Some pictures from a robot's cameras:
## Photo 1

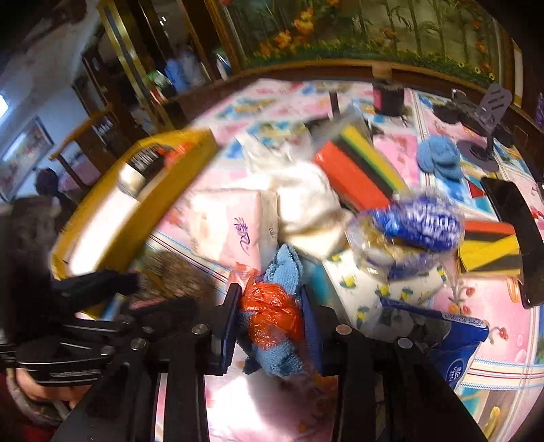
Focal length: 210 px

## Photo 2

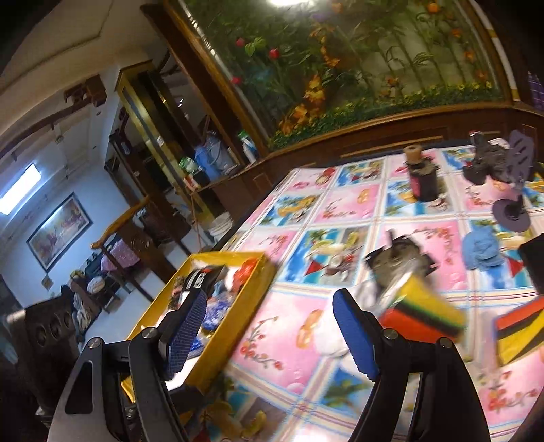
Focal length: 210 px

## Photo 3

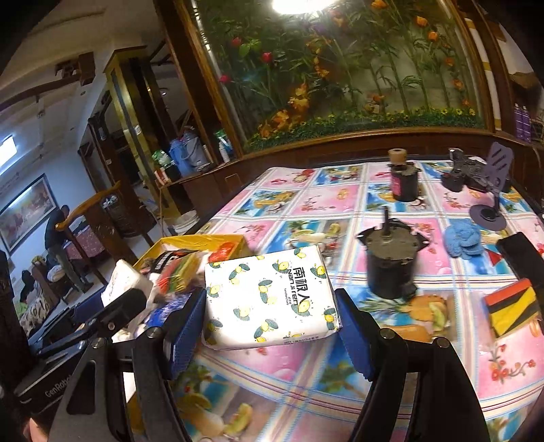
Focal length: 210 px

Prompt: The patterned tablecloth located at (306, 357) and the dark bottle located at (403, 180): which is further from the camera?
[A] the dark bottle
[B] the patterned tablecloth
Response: A

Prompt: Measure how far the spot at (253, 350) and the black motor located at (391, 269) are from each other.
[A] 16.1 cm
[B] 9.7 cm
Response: A

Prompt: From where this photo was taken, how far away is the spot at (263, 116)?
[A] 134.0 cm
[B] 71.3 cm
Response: A

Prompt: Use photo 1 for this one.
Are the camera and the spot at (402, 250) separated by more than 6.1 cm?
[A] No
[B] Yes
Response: B

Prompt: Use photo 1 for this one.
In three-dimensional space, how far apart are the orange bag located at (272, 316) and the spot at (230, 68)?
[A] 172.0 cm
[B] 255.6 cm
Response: A

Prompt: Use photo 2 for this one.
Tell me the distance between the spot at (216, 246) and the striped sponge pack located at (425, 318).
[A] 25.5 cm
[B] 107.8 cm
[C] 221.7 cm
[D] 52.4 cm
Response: D

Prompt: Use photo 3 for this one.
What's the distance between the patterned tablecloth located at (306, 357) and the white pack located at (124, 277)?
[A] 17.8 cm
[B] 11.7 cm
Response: A

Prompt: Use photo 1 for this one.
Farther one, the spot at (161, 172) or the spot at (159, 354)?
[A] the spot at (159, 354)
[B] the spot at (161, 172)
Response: B

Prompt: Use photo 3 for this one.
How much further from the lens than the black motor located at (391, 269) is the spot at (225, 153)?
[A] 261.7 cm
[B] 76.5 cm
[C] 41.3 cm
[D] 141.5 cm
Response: D

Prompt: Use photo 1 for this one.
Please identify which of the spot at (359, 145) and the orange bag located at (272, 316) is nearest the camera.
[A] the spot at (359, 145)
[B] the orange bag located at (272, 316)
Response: B

